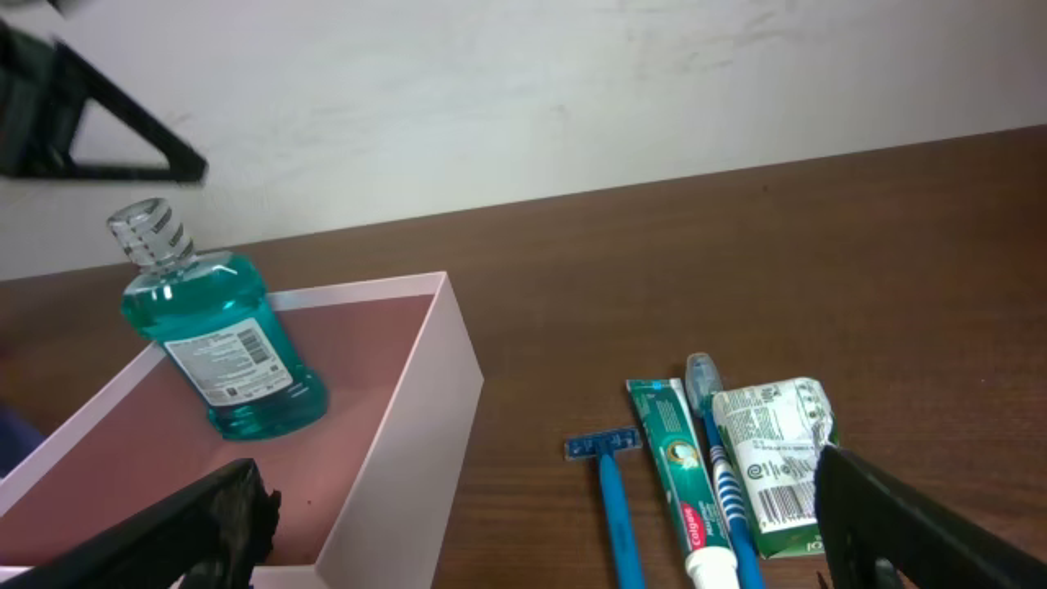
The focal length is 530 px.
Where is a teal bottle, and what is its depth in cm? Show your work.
Pixel: (193, 305)
Edges: (124, 210), (300, 427)
Apparent size = √((300 - 124)² + (427 - 210)²) = 279 px
Real size ≈ 16.3 cm
Depth = focal length × real size / apparent size = 530 × 16.3 / 279 = 31.0 cm
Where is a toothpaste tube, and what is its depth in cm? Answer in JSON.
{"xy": [710, 563], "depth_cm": 21.9}
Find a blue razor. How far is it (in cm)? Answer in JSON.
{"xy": [597, 447], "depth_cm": 29.5}
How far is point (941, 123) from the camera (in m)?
0.528
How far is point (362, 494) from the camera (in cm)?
20.6
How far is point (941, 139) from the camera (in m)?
0.537
